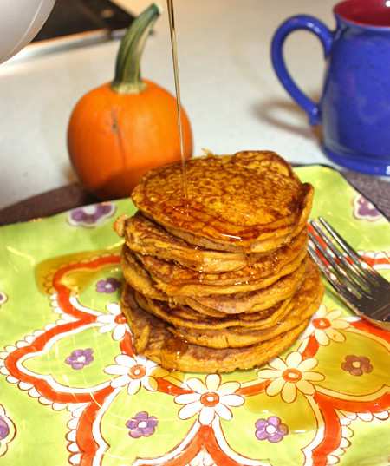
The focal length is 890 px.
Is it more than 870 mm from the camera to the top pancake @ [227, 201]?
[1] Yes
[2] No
2
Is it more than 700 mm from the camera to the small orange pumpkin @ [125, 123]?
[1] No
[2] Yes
1
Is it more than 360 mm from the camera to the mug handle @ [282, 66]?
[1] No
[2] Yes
2
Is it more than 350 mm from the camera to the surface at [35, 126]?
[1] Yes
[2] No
1
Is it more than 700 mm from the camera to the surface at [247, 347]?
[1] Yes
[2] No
2
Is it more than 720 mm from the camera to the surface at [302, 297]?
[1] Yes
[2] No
2
